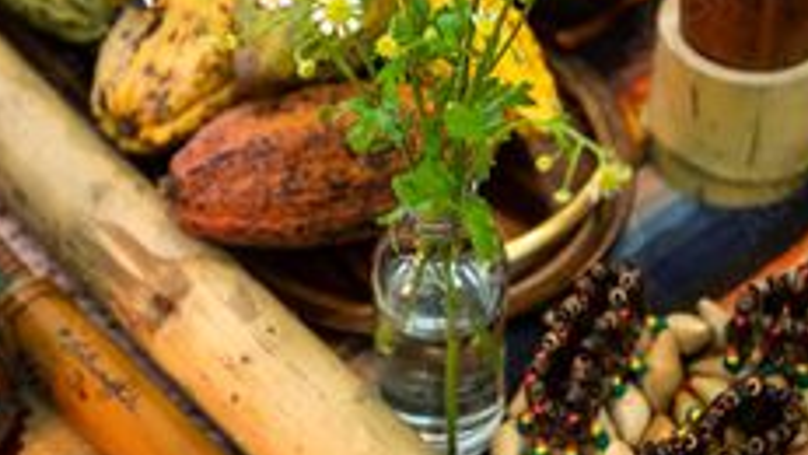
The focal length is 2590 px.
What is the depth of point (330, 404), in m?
1.287
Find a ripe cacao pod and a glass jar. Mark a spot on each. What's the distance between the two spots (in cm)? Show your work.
Ripe cacao pod: at (281, 176), depth: about 133.7 cm
Glass jar: at (442, 334), depth: about 128.7 cm
Offset in the image plane: about 11.3 cm
Depth offset = 133.7 - 128.7 = 5.0 cm
Distance = sqrt(offset in the image plane^2 + depth offset^2) = sqrt(11.3^2 + 5.0^2) = 12.4 cm
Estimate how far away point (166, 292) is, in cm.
135.2
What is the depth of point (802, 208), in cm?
147.2
